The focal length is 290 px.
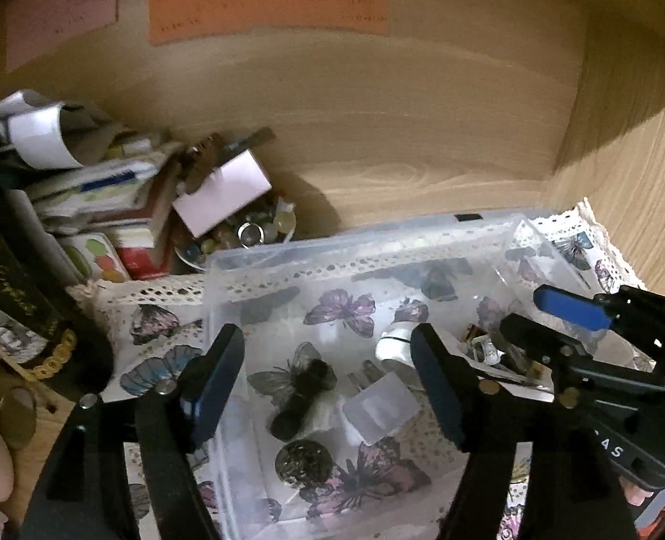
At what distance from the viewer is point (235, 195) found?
20.2 cm

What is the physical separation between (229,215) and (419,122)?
211 millimetres

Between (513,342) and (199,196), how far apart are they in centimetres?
23.0

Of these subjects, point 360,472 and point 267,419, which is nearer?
point 360,472

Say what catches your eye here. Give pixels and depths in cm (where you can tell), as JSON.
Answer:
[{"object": "wooden wall", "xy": [424, 113], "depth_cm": 26.2}, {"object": "clear box", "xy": [424, 236]}]

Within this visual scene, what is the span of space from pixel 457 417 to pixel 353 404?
0.287 feet

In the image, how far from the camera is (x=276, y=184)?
0.28m

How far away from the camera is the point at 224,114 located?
21.9cm

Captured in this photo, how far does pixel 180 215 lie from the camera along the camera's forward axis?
7.71 inches

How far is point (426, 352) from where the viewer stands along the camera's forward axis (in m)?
0.10

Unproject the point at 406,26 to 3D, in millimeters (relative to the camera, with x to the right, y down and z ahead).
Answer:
(69, -219, 191)

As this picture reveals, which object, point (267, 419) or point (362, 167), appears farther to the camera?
point (362, 167)

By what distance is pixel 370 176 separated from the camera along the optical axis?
30.3cm

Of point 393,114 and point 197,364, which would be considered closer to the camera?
point 197,364

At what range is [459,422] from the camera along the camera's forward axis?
0.230ft

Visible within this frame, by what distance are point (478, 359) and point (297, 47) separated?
0.29m

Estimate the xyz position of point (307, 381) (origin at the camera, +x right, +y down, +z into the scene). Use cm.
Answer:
(-1.7, 7.6, 19.0)

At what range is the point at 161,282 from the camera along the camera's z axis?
0.628 feet
